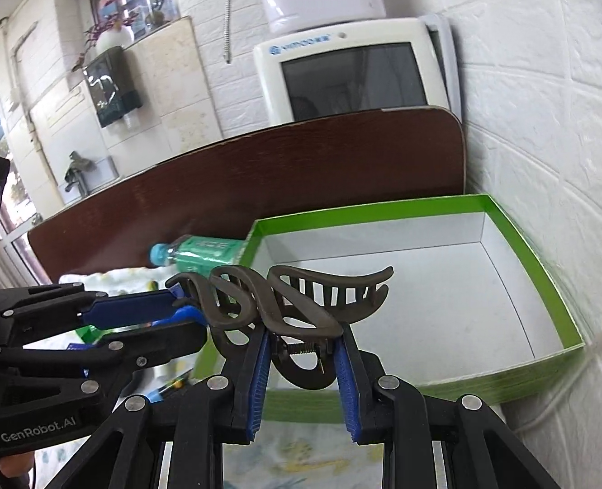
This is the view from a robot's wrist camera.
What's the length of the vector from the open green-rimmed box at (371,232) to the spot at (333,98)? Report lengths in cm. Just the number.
15.9
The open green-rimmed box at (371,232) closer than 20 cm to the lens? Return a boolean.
False
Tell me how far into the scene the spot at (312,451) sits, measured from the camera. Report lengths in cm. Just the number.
15.9
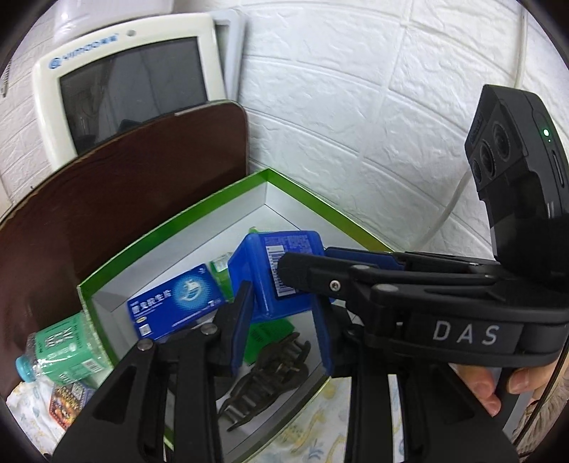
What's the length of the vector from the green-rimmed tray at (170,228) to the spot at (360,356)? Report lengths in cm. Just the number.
20.7
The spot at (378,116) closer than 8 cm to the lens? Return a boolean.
False
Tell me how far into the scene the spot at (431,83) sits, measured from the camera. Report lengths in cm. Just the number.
11.4
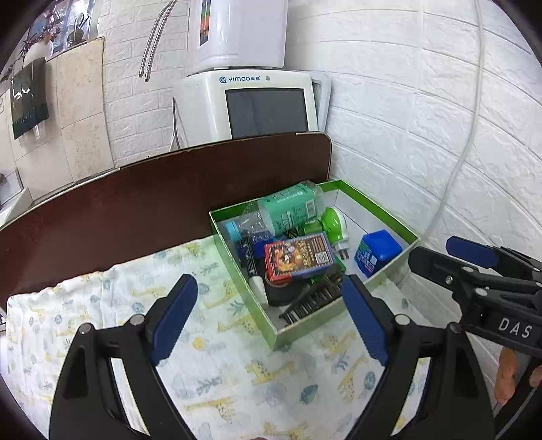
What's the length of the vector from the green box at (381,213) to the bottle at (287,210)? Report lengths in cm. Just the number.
17.8
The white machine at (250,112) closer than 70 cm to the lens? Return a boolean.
True
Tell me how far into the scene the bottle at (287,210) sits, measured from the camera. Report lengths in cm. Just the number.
28.8
